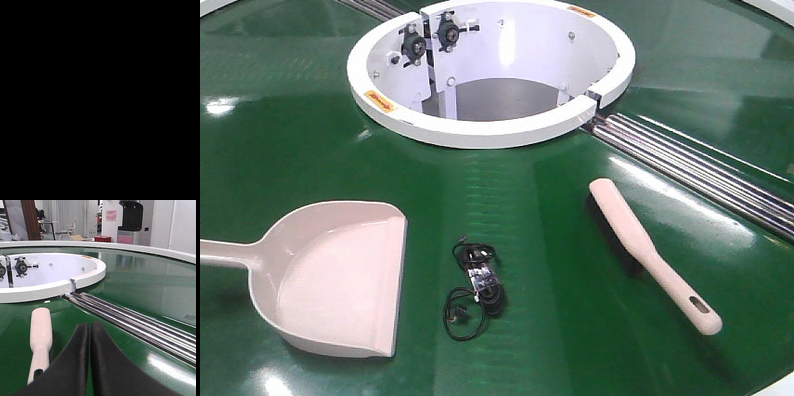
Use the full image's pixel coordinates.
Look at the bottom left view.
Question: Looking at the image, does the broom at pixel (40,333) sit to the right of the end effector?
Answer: No

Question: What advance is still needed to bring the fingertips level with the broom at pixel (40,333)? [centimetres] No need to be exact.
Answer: The fingertips would draw level with the broom at pixel (40,333) after a forward move of 22 centimeters.

